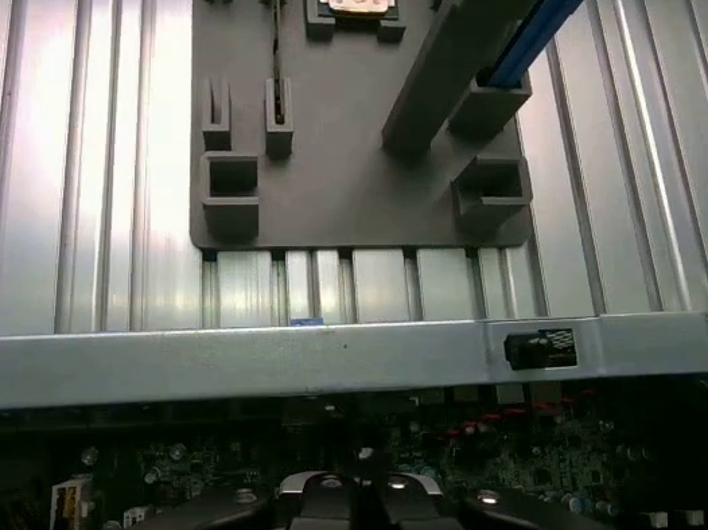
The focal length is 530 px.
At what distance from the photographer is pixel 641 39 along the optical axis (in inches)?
16.14

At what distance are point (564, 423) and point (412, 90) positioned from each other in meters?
0.195

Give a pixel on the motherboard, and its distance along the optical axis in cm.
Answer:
(525, 462), 28.1 cm

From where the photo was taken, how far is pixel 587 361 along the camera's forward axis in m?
0.142

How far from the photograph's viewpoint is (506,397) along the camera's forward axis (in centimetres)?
26.2

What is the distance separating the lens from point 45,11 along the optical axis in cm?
32.5

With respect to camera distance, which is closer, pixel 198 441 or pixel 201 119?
pixel 198 441

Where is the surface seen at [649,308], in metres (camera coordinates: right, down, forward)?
(0.186, 0.028, 0.344)

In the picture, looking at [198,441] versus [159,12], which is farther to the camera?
[159,12]

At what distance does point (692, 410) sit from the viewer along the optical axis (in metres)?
0.288

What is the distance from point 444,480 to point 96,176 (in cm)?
25.8

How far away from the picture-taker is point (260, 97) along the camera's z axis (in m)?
0.333

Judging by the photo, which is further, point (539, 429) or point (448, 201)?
point (448, 201)

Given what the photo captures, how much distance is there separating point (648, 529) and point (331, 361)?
0.237 metres

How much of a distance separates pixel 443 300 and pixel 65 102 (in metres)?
0.258

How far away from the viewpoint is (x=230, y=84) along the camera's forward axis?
0.332 m

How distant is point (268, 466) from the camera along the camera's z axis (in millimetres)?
257

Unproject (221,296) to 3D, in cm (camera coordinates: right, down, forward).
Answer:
(-7.5, 1.8, 29.8)
